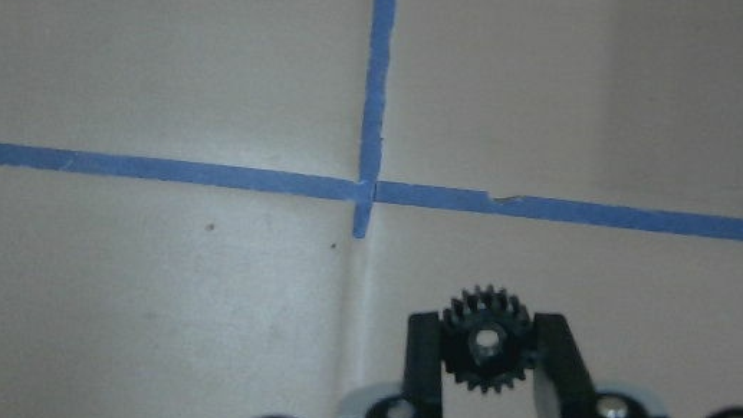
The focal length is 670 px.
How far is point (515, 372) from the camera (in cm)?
13.6
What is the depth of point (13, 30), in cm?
31.0
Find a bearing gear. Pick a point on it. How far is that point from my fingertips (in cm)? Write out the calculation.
Where the fingertips would meet: pixel (486, 355), depth ≈ 16.0 cm
Bearing gear: pixel (486, 326), depth ≈ 14.4 cm
Forward = object depth − fingertip depth = 14.4 − 16.0 = -1.6 cm
Right of the fingertips ≈ -0.1 cm
Down from the fingertips ≈ -1.2 cm
Distance = √(forward² + right² + down²) = √((-1.6)² + (-0.1)² + (-1.2)²) = 2.0 cm
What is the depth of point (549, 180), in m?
0.30
